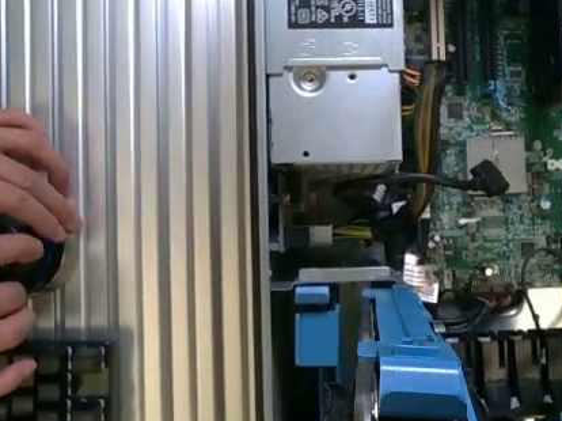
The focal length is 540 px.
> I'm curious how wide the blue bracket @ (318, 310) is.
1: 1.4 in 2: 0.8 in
2
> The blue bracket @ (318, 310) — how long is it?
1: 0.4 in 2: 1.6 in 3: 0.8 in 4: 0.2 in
2
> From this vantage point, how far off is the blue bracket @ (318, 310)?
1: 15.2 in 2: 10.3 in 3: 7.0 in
2
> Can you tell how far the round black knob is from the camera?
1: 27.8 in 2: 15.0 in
2
